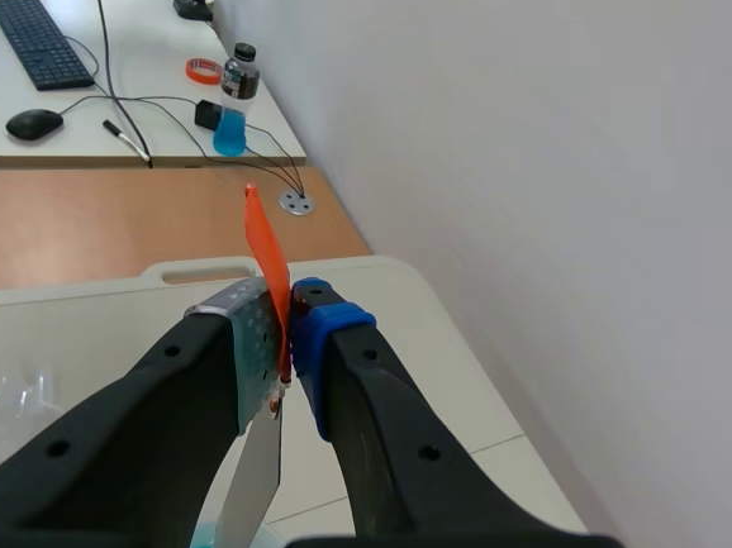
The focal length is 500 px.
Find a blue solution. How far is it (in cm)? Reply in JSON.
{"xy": [229, 137], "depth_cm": 101.8}
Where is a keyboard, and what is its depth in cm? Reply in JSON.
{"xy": [41, 47], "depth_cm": 106.1}
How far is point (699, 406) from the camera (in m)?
0.501
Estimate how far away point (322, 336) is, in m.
0.100
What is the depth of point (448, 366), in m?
0.553
